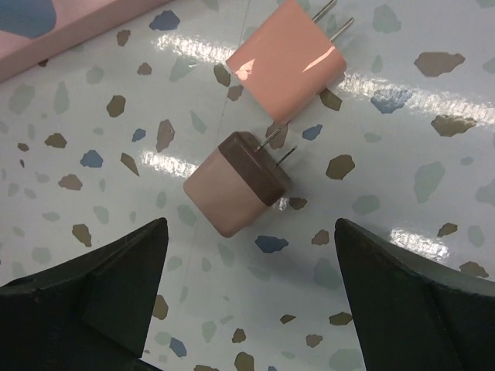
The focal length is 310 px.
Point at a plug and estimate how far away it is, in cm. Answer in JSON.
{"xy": [288, 62], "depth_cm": 13.7}
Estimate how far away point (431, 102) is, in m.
0.149
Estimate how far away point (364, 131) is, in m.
0.160
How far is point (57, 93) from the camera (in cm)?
20.7
